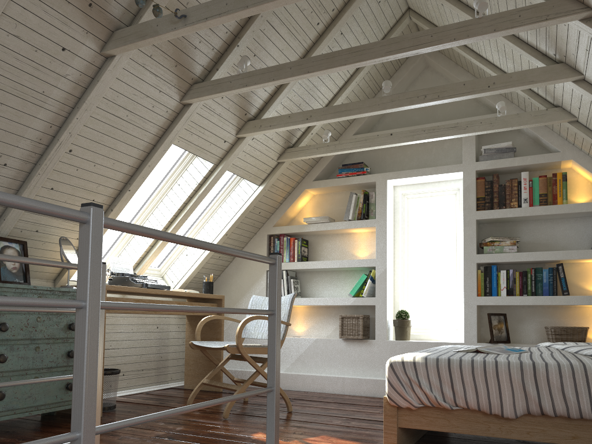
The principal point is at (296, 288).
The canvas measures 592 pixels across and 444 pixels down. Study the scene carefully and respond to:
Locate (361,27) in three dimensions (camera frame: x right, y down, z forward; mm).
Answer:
(452, -1813, 3537)

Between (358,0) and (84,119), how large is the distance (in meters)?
1.90

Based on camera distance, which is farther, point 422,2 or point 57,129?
point 422,2

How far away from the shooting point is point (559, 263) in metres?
3.79

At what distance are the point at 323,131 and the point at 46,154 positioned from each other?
2.25 meters

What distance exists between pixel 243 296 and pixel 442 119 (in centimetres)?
232

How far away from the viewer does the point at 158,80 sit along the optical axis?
278 cm

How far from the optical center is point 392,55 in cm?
244

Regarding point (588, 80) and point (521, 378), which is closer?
point (521, 378)

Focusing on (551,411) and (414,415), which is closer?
(551,411)

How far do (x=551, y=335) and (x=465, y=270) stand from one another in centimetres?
75

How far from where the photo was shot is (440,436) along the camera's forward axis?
2.68 meters

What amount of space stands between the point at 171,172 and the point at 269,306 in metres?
2.35

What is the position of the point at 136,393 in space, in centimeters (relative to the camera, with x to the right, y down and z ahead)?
(-128, 85, 406)

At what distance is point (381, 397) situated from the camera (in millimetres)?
4037

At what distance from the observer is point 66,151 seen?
275 cm

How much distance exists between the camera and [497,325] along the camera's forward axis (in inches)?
148

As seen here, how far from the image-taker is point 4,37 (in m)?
2.14

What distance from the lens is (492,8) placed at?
273 cm

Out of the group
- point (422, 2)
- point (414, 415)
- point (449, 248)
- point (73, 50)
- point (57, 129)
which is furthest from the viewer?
point (449, 248)

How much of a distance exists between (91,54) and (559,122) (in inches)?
109

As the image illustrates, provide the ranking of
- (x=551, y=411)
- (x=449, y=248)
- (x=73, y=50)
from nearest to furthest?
(x=551, y=411)
(x=73, y=50)
(x=449, y=248)

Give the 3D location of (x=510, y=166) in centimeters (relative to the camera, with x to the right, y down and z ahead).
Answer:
(161, -91, 380)
